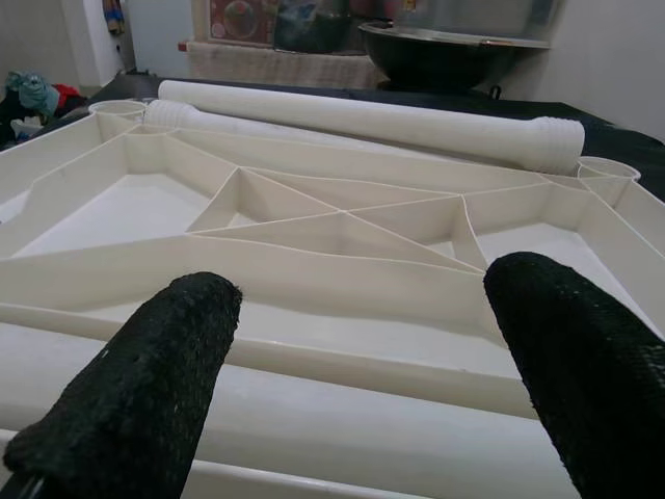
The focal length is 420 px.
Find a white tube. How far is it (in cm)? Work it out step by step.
Location: (541, 145)
Endpoints: (159, 96), (581, 149)
Span in the image = √((581 − 159)² + (149 − 96)²) = 425 px
Physical span ≈ 42.0 cm
Depth = focal length × physical span / span in the image = 420 × 42.0 / 425 = 41.5 cm
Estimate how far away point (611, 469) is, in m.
0.061
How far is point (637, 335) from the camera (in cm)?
6.3
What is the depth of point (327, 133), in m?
0.419
